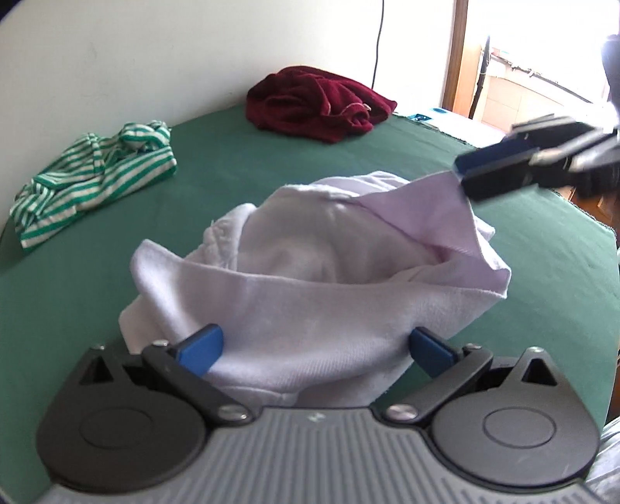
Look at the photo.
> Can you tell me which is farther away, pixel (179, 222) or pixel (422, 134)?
Between pixel (422, 134) and pixel (179, 222), the one that lies farther from the camera is pixel (422, 134).
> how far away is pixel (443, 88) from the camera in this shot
Pixel (443, 88) sits 119.3 cm from the camera.
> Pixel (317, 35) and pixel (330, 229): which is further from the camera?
In terms of distance to the camera, between pixel (317, 35) and pixel (330, 229) the larger belongs to pixel (317, 35).
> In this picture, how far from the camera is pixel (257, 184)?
Looking through the camera, pixel (257, 184) is about 31.9 cm away.
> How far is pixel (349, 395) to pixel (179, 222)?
The vector from pixel (349, 395) to pixel (179, 222) has a length of 23.1 cm.
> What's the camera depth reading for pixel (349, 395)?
Seen from the camera, pixel (349, 395) lies at a depth of 12.7 cm.
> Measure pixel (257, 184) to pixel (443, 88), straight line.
Going straight from pixel (257, 184) to pixel (443, 88) covers 135.6 cm.
